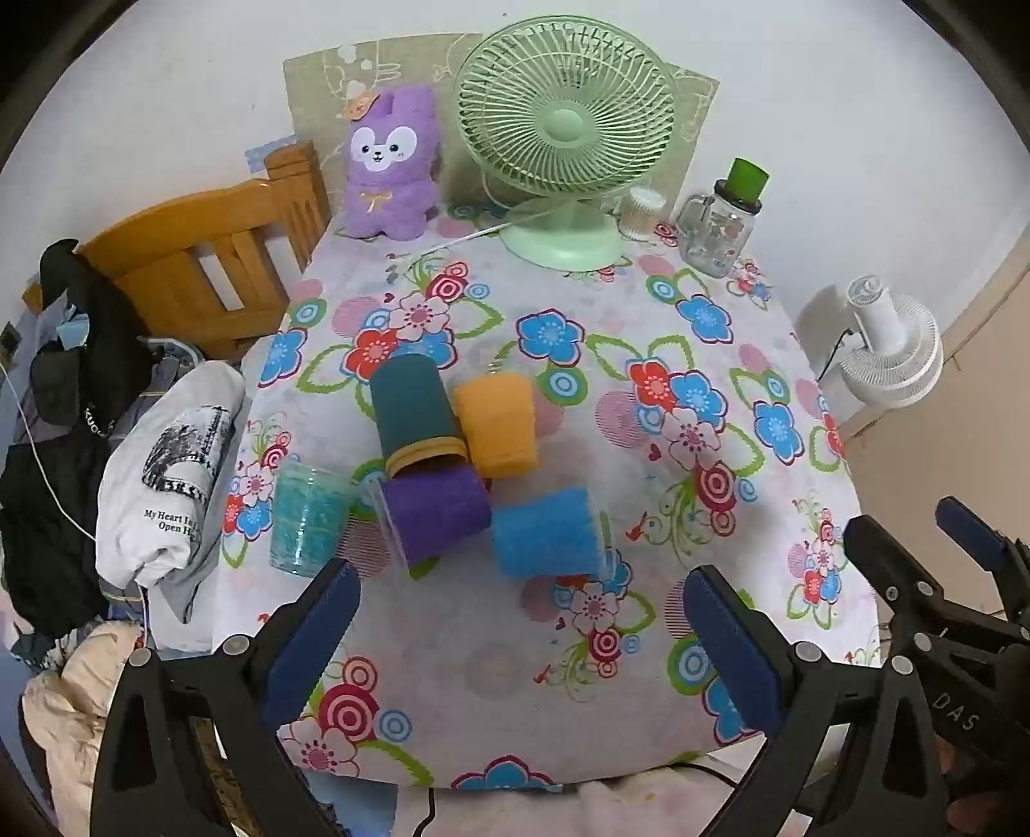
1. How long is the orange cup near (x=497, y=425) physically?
approximately 85 millimetres
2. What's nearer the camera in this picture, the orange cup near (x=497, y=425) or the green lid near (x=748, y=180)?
the orange cup
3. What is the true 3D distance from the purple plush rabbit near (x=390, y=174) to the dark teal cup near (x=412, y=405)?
approximately 336 millimetres
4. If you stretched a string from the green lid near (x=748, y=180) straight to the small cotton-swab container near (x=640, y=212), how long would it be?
approximately 174 millimetres
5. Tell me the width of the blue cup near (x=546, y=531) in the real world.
approximately 76 millimetres
